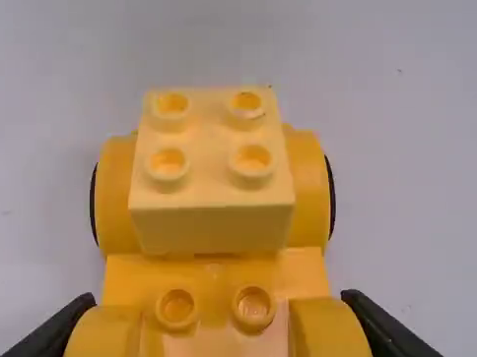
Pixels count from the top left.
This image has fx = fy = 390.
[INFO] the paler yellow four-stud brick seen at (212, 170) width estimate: 3.2 centimetres.
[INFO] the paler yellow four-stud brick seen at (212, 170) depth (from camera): 7.8 centimetres.
